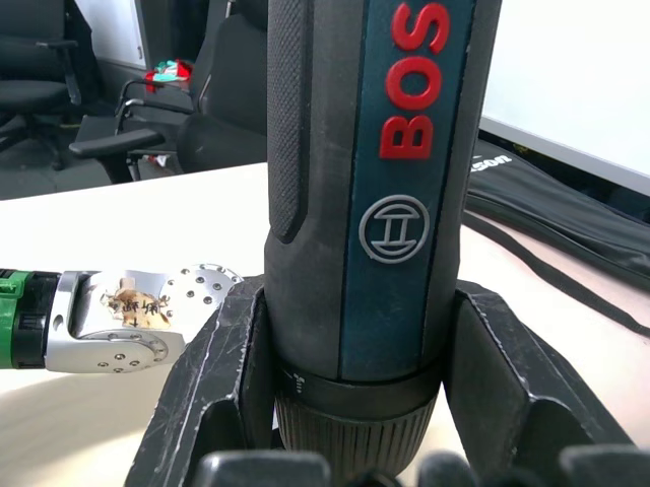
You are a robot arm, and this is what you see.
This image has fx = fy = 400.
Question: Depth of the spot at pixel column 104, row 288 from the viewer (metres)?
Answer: 0.238

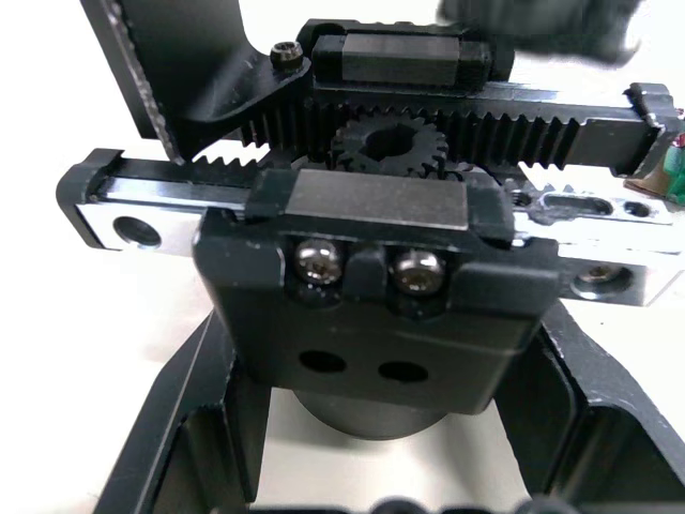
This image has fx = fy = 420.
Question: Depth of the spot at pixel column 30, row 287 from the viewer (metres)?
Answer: 0.127

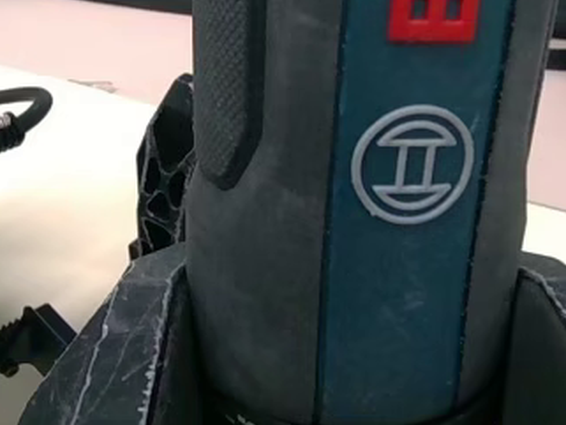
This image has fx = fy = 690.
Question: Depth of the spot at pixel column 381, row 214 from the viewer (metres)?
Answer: 0.065

